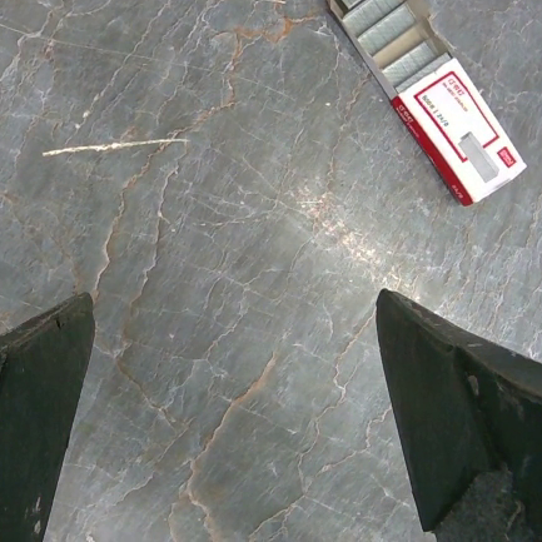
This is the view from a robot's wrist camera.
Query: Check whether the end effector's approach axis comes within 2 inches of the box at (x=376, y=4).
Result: no
